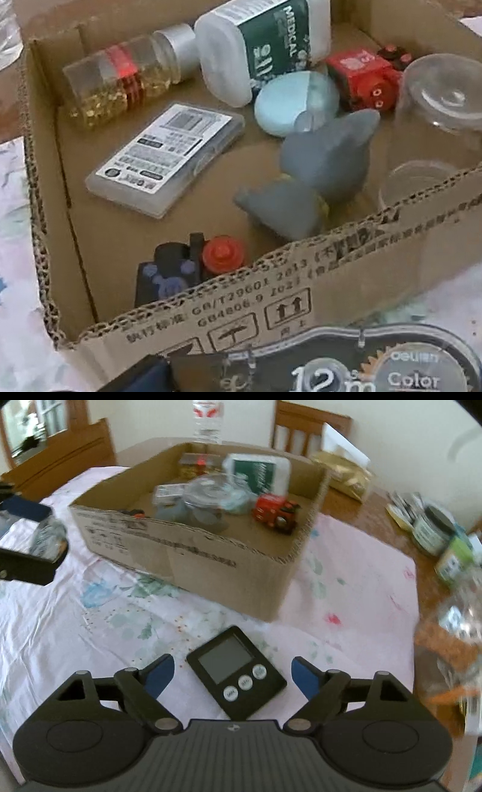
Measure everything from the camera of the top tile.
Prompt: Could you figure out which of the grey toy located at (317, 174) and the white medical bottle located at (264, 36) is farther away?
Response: the white medical bottle

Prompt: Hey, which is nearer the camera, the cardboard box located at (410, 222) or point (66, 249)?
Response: the cardboard box located at (410, 222)

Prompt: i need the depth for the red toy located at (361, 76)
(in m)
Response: 0.32 m

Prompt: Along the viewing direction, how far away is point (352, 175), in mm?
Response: 257 mm

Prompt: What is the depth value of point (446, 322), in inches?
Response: 10 in

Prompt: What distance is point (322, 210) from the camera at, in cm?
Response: 25 cm

